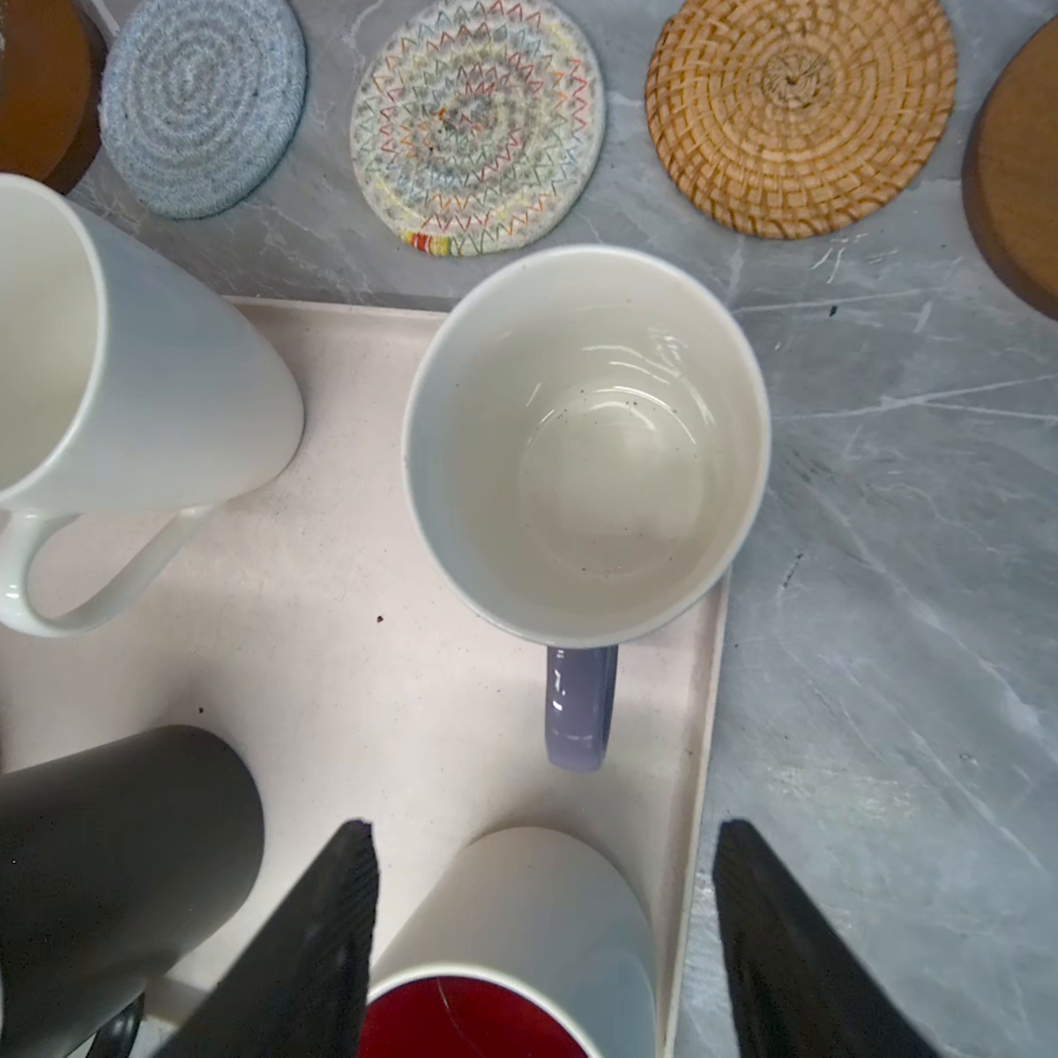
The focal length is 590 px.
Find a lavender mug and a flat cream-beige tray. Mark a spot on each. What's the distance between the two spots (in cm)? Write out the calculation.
Lavender mug: at (585, 439), depth ≈ 22.4 cm
Flat cream-beige tray: at (296, 659), depth ≈ 24.2 cm
Offset across the image ≈ 14.3 cm
Depth offset = 24.2 - 22.4 = 1.8 cm
Distance = sqrt(offset across the image^2 + depth offset^2) = sqrt(14.3^2 + 1.8^2) = 14.4 cm
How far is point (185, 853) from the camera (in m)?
0.206
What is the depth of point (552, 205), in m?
0.231
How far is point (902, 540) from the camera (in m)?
0.205
